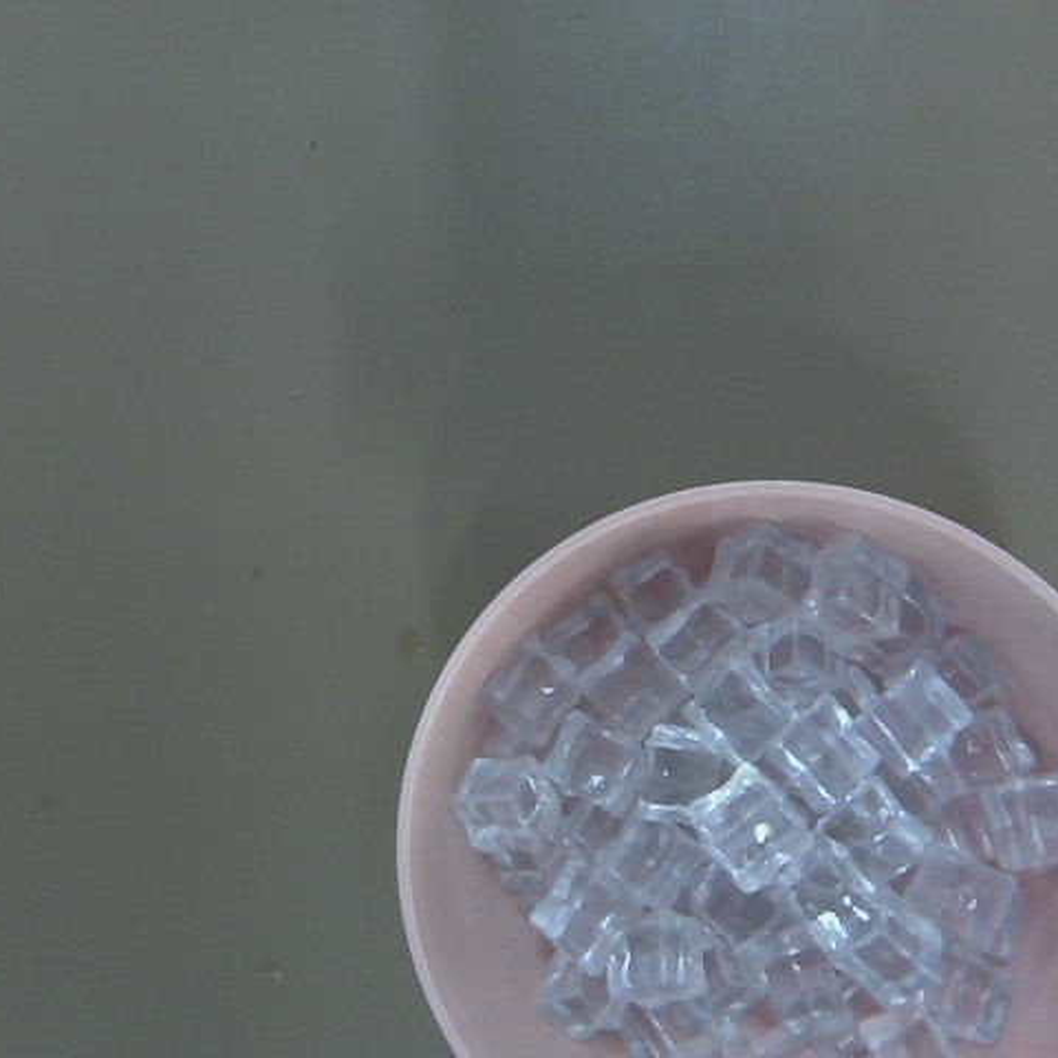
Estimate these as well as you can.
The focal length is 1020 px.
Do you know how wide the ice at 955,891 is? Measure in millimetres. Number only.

22

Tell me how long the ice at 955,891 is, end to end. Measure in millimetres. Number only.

32

